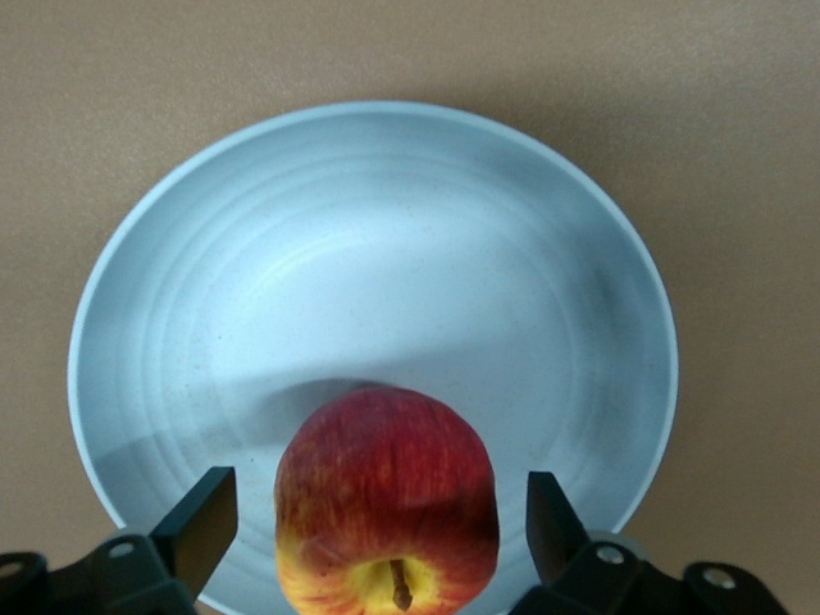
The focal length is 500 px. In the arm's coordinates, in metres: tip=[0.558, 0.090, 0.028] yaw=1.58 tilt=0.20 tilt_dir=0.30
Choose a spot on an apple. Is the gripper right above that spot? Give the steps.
Apple: pixel (386, 483)
Where the gripper would land: (382, 500)
Gap right in the picture ≈ 0.001 m
Gap up in the picture ≈ 0.026 m
Picture right, in the arm's axes = (cos(yaw), sin(yaw)) = (cos(1.58), sin(1.58)) = (-0.009, 1.000)
Picture up, in the arm's axes = (-sin(yaw), cos(yaw)) = (-1.000, -0.009)
Move = gap right * picture right + gap up * picture up = 0.001 * (-0.009, 1.000) + 0.026 * (-1.000, -0.009) = (-0.026, 0.001) m
Goal = tip + move = (0.558, 0.090) + (-0.026, 0.001) = (0.532, 0.091) m
Length of the move = sqrt((-0.026)^2 + 0.001^2) = 0.026 m
Lined up (within 0.02 m)? 0.026 >= 0.02, so no
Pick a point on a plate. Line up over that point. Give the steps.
Plate: pixel (346, 246)
Where the gripper would land: (382, 500)
Gap right in the picture ≈ -0.009 m
Gap up in the picture ≈ 0.081 m
Picture right, in the arm's axes = (cos(yaw), sin(yaw)) = (cos(1.58), sin(1.58)) = (-0.009, 1.000)
Picture up, in the arm's axes = (-sin(yaw), cos(yaw)) = (-1.000, -0.009)
Move = gap right * picture right + gap up * picture up = -0.009 * (-0.009, 1.000) + 0.081 * (-1.000, -0.009) = (-0.081, -0.010) m
Goal = tip + move = (0.558, 0.090) + (-0.081, -0.010) = (0.477, 0.080) m
Length of the move = sqrt((-0.081)^2 + (-0.010)^2) = 0.082 m
Lined up already (within 0.02 m)? 0.082 >= 0.02, so no
